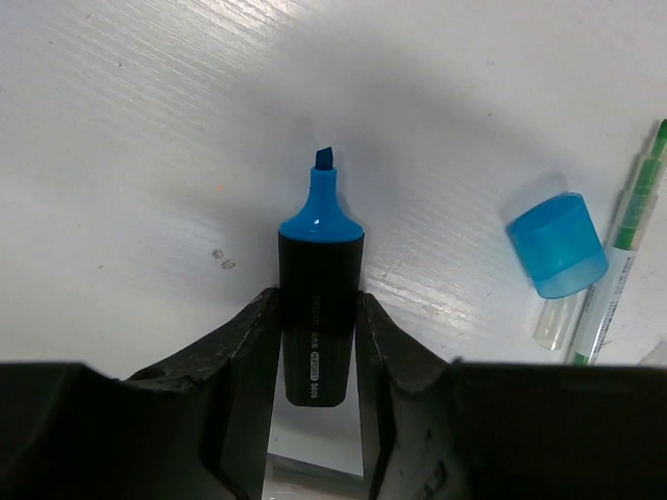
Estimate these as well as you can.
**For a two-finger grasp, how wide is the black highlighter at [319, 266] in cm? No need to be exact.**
3

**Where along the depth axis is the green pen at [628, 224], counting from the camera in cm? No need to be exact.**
15

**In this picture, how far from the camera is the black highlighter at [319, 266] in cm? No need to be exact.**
13

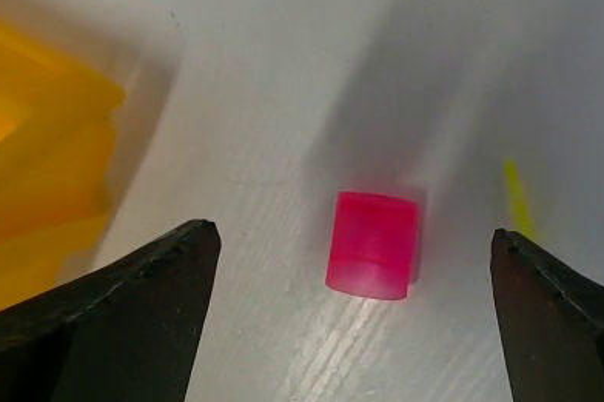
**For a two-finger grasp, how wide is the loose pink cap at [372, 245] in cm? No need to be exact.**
3

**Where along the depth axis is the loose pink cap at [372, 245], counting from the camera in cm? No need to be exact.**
19

